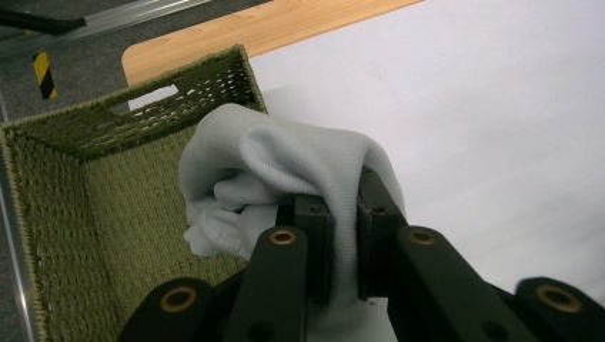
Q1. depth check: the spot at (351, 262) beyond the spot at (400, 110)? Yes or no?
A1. No

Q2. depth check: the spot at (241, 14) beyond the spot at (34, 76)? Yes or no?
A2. No

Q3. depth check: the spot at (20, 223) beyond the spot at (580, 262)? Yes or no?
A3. No

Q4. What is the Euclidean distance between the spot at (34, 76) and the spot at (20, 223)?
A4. Measured point to point, the spot at (34, 76) and the spot at (20, 223) are 117.5 cm apart.

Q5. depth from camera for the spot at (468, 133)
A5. The photo places the spot at (468, 133) at a depth of 43.8 cm.

